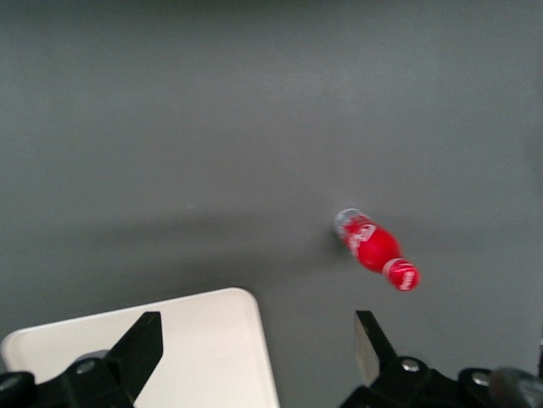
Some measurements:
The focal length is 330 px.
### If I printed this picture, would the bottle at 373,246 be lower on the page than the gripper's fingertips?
No.

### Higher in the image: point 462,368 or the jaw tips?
The jaw tips are higher in the image.

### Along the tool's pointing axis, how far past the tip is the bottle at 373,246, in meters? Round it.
About 0.21 m along the axis.

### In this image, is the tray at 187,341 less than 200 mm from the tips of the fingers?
No

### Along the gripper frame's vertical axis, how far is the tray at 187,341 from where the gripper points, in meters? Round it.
In the gripper's own frame, the vertical correction needed to align with the tray at 187,341 is 0.21 m down.

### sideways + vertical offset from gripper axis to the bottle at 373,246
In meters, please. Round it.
Move the gripper 0.12 m to the right and 0.02 m down.

